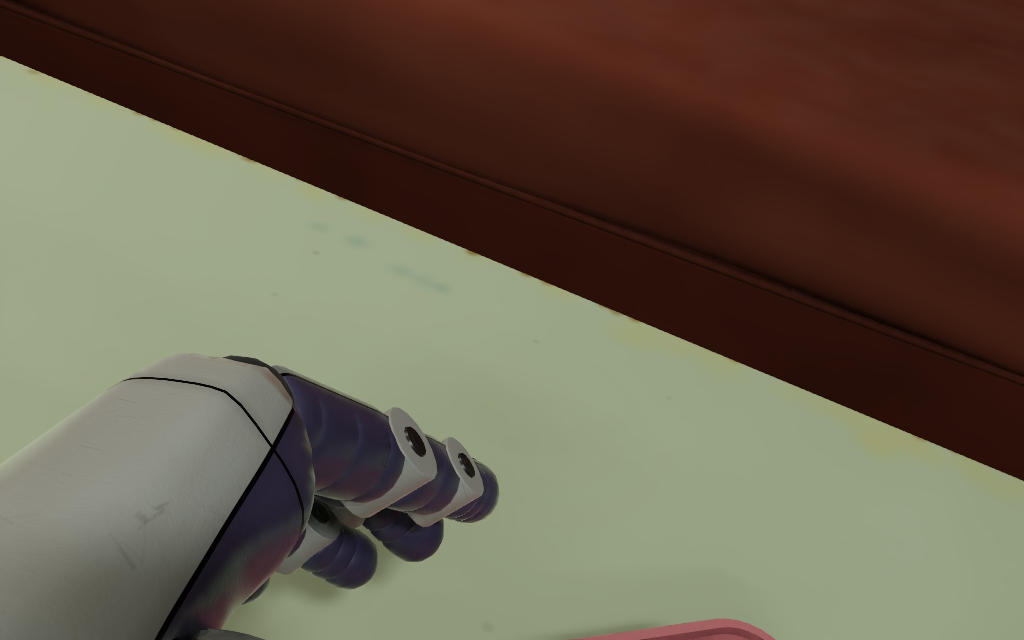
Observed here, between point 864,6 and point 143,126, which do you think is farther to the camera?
point 864,6

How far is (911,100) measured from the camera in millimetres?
683

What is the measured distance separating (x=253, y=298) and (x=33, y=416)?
0.326 feet

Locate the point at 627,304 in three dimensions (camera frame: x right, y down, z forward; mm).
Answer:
(86, -12, 712)

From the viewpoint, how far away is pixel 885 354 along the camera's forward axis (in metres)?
0.667

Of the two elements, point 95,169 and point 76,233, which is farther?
point 95,169

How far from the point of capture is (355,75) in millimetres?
677

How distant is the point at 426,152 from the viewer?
697 millimetres

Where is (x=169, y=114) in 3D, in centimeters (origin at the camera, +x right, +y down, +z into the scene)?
(-27.0, -16.2, 75.4)

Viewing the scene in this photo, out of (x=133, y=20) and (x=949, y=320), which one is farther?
(x=133, y=20)

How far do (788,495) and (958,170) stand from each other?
33.3cm

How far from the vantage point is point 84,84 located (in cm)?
76.4

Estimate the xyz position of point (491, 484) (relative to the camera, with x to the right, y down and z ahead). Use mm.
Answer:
(-5, 37, 216)

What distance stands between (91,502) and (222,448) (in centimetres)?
2.1

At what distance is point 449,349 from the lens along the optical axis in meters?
0.395

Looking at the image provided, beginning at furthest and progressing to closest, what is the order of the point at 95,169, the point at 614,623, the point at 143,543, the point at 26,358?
1. the point at 95,169
2. the point at 26,358
3. the point at 614,623
4. the point at 143,543

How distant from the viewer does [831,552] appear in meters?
0.353

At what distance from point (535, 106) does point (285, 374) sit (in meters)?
0.521

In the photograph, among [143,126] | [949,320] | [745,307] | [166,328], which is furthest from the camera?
[745,307]

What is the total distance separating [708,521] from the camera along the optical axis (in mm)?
351

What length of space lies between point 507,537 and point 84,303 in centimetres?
18.7

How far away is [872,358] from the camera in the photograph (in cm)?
67.2

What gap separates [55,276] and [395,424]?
25.7 cm
